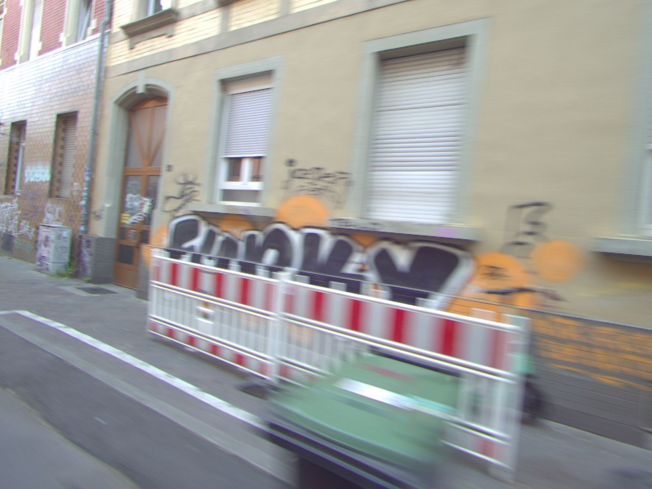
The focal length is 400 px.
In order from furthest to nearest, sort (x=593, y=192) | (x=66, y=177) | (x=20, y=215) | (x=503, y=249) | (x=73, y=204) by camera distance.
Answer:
(x=20, y=215)
(x=66, y=177)
(x=73, y=204)
(x=503, y=249)
(x=593, y=192)

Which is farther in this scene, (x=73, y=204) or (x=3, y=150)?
(x=3, y=150)

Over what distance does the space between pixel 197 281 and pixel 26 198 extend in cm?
959

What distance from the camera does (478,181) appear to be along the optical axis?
14.0 feet

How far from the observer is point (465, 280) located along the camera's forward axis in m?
4.28

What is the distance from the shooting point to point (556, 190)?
3820 millimetres

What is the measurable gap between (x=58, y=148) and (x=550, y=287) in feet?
37.4

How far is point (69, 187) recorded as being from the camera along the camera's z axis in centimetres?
1026

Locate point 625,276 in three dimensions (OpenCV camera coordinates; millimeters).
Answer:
(2662, 272, 3455)

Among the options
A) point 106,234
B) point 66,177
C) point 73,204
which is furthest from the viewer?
point 66,177

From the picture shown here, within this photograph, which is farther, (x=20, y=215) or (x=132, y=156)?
(x=20, y=215)

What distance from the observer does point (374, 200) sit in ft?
17.1

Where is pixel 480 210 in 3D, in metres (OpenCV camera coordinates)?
(1.64, -0.35, 4.23)

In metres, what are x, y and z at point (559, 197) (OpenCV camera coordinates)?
(2.25, -0.44, 3.80)

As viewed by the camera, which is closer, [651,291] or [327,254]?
[651,291]

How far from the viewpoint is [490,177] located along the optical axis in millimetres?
4189

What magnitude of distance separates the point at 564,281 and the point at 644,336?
749 millimetres

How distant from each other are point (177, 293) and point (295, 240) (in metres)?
1.74

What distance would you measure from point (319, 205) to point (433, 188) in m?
1.54

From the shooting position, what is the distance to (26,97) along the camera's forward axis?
11542mm

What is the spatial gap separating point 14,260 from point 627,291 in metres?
13.2

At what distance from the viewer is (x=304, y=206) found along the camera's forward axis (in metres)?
5.63

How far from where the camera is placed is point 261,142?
6.41 metres
